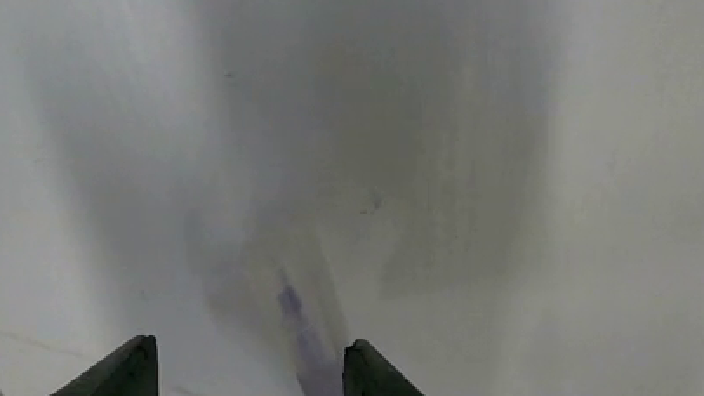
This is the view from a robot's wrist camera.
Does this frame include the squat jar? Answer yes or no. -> No
